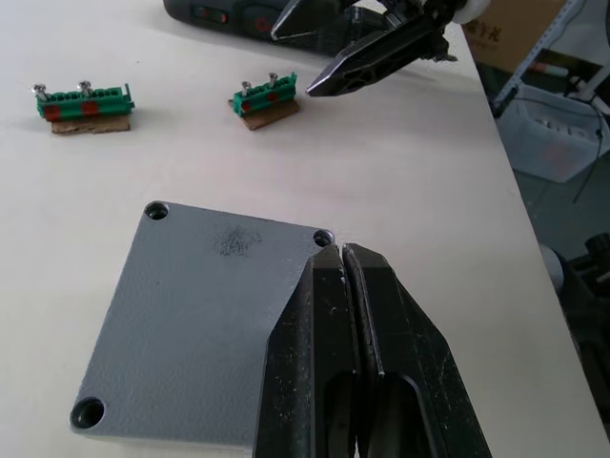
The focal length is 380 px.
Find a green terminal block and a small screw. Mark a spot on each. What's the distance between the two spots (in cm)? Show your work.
Green terminal block: pixel (253, 99), depth ≈ 23.9 cm
Small screw: pixel (39, 90), depth ≈ 19.8 cm
Offset in the image plane ≈ 10.9 cm
Depth offset = 23.9 − 19.8 = 4.1 cm
Distance = √(offset in the image plane² + depth offset²) = √(10.9² + 4.1²) = 11.6 cm
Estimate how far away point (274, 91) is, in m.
0.243
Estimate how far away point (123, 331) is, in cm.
10.9
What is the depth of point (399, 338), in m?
0.063
